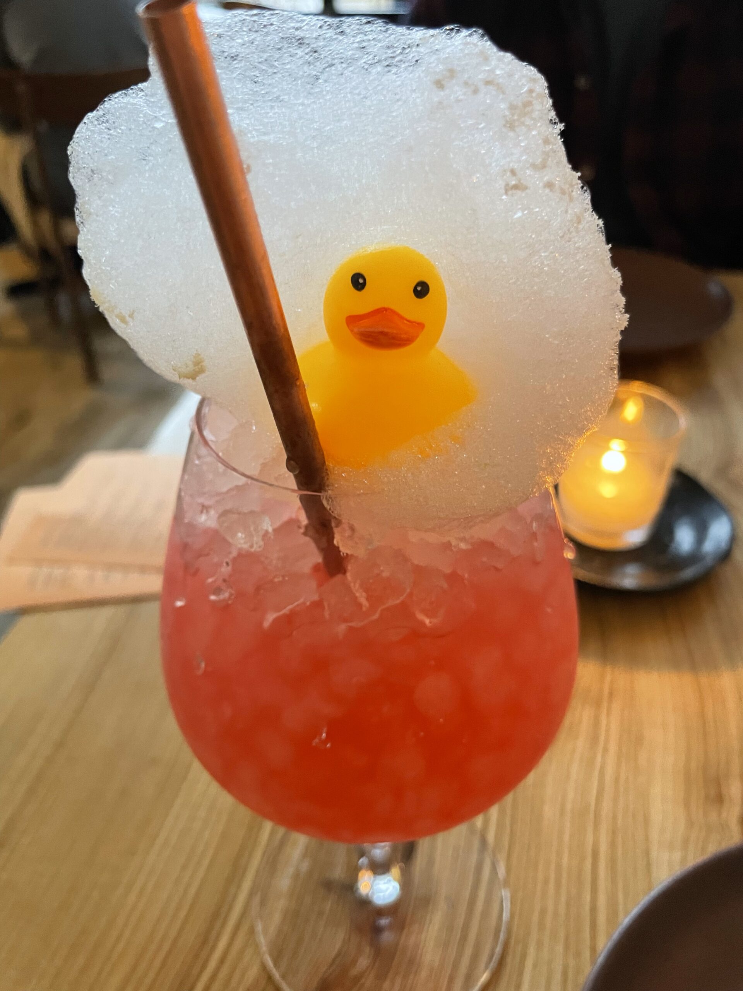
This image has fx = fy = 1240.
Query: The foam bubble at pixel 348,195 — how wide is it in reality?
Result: It's about 12.3 centimeters across.
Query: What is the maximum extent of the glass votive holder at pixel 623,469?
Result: Probably 6.4 centimeters.
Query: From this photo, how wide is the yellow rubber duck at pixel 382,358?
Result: I'd estimate 4.7 centimeters.
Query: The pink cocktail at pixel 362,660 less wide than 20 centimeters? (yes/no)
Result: yes
